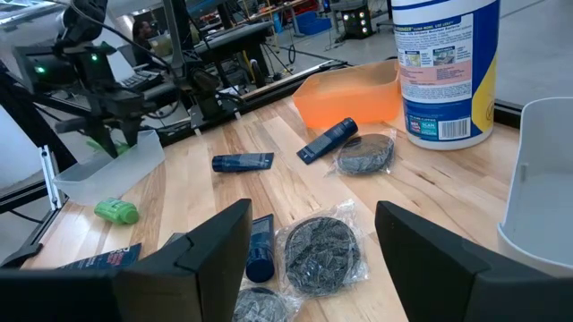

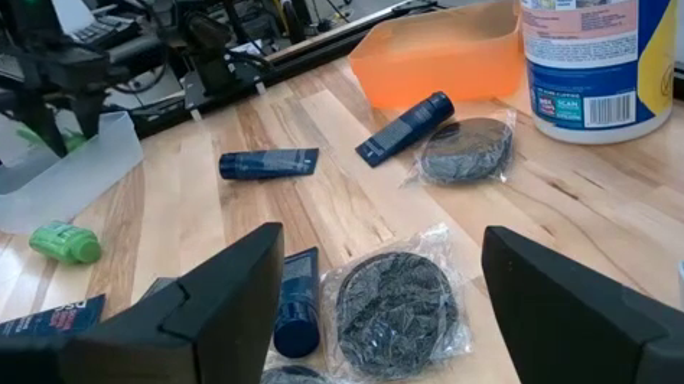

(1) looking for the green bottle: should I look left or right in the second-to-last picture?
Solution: left
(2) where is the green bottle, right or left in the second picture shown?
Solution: left
